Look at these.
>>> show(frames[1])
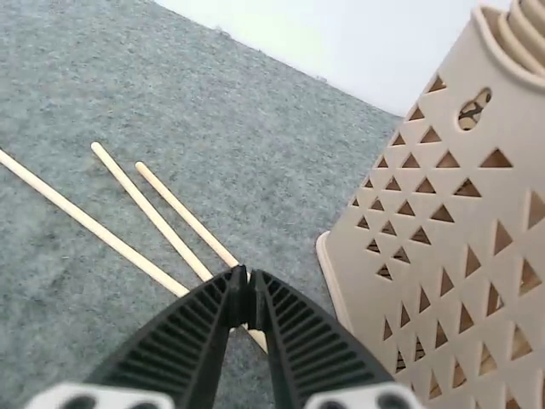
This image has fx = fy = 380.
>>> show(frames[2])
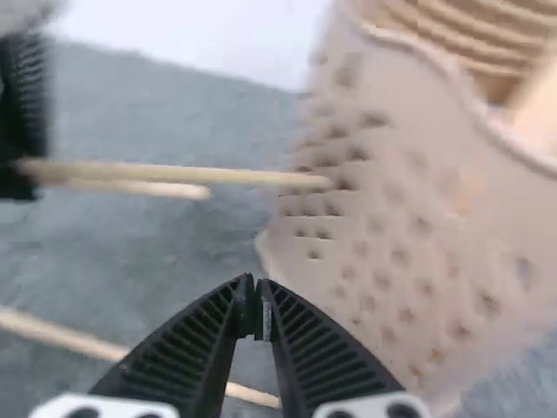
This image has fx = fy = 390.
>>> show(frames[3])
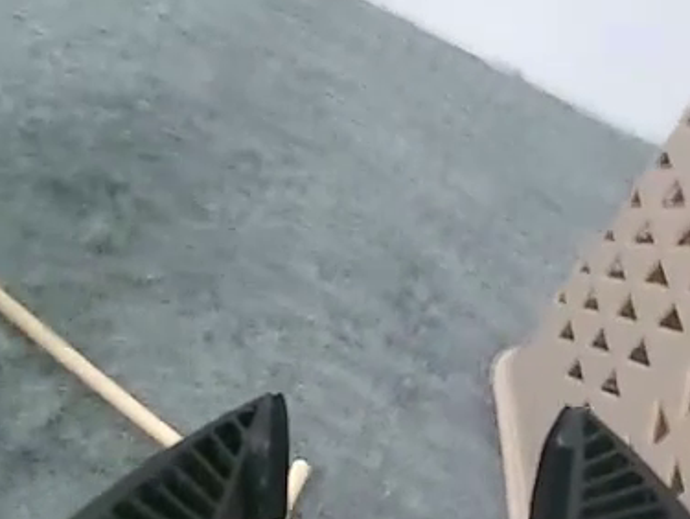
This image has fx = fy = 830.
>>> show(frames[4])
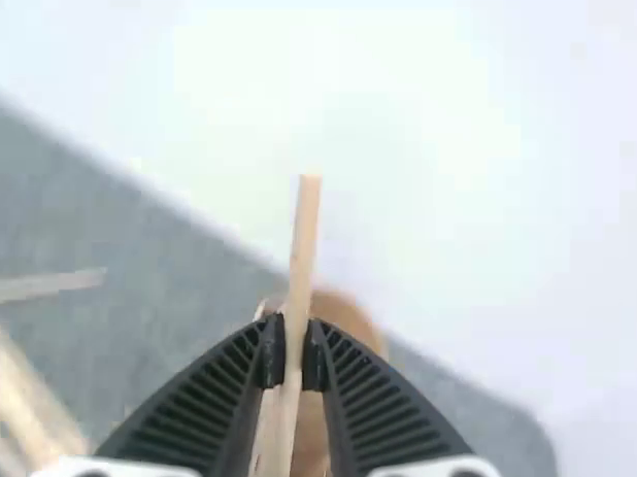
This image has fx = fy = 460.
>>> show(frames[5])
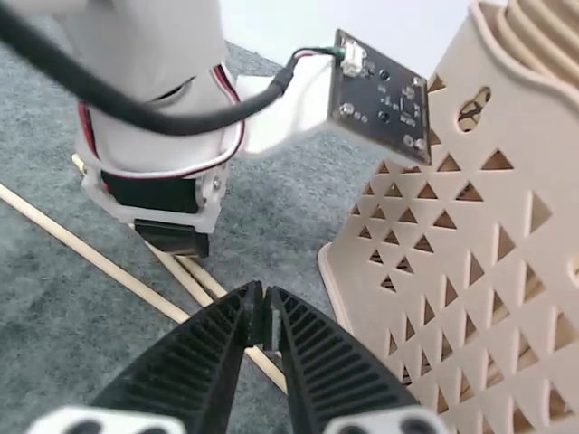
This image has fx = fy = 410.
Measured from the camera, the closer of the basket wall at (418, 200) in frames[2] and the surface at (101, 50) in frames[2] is the basket wall at (418, 200) in frames[2].
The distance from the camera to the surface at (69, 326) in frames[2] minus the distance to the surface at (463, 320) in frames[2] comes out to 3in.
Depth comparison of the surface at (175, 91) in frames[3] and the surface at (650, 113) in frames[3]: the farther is the surface at (650, 113) in frames[3].
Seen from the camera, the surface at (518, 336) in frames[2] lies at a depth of 5in.
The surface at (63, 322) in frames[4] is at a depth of 15in.
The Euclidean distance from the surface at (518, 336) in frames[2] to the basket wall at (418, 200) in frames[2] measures 2in.
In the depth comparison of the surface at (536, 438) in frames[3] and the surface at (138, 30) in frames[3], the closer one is the surface at (536, 438) in frames[3].
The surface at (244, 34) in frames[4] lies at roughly 17in from the camera.
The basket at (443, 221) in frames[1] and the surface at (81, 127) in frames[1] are 9in apart.
